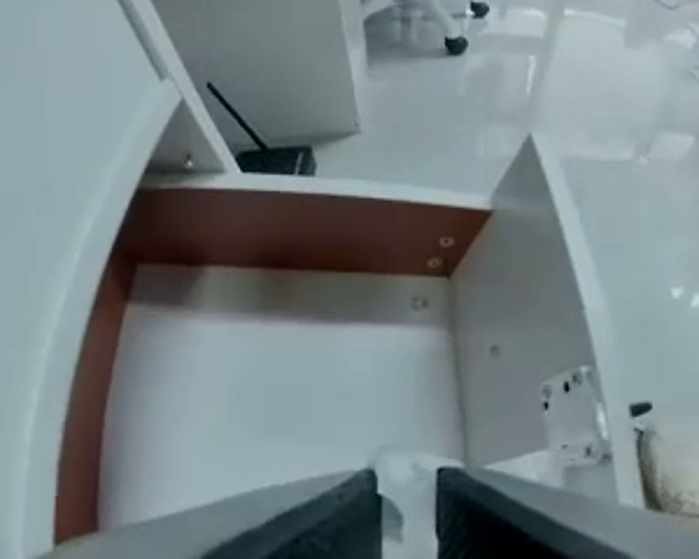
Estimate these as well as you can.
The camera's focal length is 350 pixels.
The distance from the camera to the pale drawer floor at pixel <273, 392> is 25cm.
From the viewpoint of this photo, the point at <147, 140> is 15cm away.
The straight-line distance between the point at <329, 264> and the pale drawer floor at pixel <273, 392> is 11cm.
A straight line from the point at <315, 250> to the point at <585, 478> would be 23cm long.
